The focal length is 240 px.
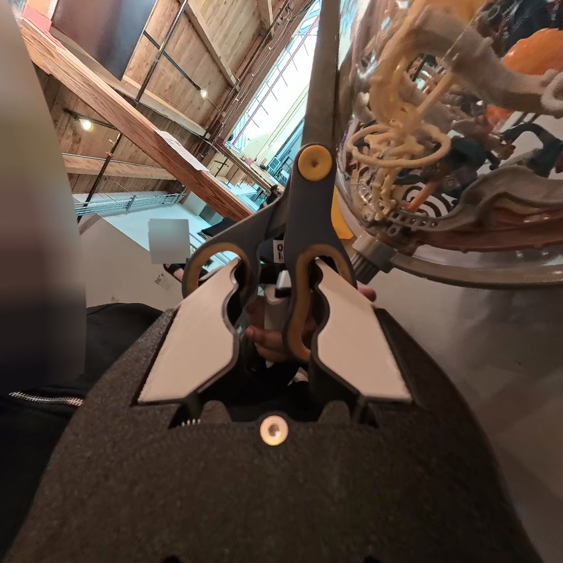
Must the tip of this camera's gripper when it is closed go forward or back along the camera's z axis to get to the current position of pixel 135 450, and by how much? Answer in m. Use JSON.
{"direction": "back", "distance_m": 0.101}

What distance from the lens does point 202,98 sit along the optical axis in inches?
193.53

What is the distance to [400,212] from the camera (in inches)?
4.65

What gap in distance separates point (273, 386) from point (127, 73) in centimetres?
452.3

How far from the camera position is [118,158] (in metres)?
4.07

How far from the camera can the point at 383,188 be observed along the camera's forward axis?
11.5cm

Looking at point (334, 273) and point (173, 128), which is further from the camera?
point (173, 128)

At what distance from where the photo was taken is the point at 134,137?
1763mm

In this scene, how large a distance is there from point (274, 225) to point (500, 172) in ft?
0.31

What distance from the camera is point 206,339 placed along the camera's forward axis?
0.261 feet

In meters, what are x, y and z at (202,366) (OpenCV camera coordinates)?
(-0.024, 0.025, 0.070)

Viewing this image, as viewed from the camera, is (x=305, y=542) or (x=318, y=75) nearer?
(x=305, y=542)

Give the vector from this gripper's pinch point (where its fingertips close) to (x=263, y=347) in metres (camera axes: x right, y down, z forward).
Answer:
(-0.019, 0.085, 0.099)

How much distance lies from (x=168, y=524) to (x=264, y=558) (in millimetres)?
17

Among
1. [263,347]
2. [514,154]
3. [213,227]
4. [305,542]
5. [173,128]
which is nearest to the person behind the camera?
[305,542]

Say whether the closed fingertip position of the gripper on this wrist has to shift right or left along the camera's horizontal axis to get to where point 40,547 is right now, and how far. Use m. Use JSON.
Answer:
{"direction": "left", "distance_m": 0.041}

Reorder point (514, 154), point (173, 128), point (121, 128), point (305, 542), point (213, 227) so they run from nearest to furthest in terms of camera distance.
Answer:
point (305, 542) < point (514, 154) < point (213, 227) < point (121, 128) < point (173, 128)

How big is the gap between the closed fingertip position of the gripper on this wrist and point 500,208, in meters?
0.11

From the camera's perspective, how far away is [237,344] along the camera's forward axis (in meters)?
0.08

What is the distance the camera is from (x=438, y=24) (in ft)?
0.24

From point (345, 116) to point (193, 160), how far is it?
7.049ft

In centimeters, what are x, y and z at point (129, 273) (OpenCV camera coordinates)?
(-262.0, -14.4, 407.8)

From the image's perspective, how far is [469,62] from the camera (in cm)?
7.3

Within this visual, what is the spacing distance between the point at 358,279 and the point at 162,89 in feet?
17.12

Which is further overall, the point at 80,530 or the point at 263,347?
the point at 263,347

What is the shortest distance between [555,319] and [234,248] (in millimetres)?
181

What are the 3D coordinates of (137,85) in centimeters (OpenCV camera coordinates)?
(-188.2, -256.5, 309.1)
